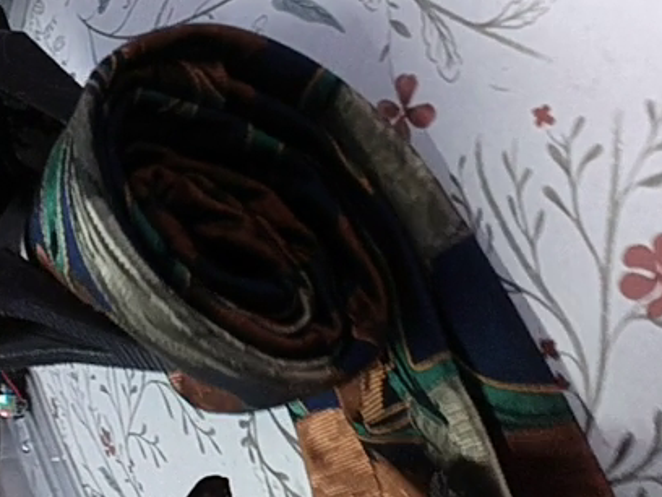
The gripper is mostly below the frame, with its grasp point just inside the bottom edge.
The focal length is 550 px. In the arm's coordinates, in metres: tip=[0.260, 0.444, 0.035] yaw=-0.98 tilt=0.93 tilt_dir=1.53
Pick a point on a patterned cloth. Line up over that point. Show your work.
Patterned cloth: at (234, 207)
Going straight down, the gripper lands at: (383, 470)
Error right in the picture ~ -0.005 m
Error up in the picture ~ 0.053 m
Picture right, in the arm's axes = (cos(yaw), sin(yaw)) = (cos(-0.98), sin(-0.98)) = (0.557, -0.830)
Picture up, in the arm's axes = (-sin(yaw), cos(yaw)) = (0.830, 0.557)
Move = error right * picture right + error up * picture up = -0.005 * (0.557, -0.830) + 0.053 * (0.830, 0.557) = (0.041, 0.034) m
New position = tip + move = (0.260, 0.444) + (0.041, 0.034) = (0.301, 0.478) m
Distance to move = sqrt(0.041**2 + 0.034**2) = 0.053 m
Lined up already (within 0.02 m)? 0.053 >= 0.02, so no
